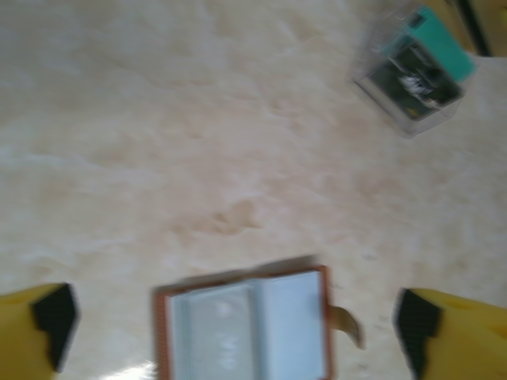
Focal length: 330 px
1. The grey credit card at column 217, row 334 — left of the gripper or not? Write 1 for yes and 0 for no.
1
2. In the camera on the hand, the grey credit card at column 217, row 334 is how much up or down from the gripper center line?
Down by 14.5 cm
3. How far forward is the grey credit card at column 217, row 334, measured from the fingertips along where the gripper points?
About 10.6 cm
